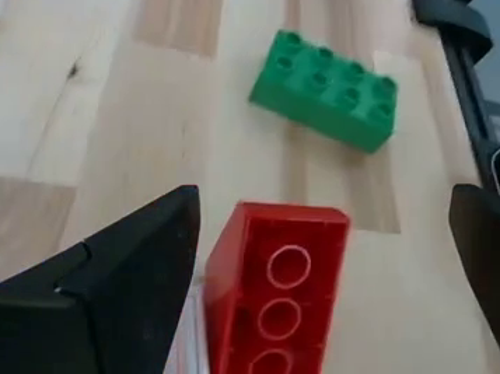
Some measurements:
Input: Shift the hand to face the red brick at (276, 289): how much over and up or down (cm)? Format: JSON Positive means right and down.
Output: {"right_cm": -1.4, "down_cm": 3.2}
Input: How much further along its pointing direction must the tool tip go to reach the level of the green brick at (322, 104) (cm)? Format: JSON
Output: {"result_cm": 9.4}
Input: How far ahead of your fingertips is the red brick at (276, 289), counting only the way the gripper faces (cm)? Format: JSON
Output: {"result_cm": 0.8}
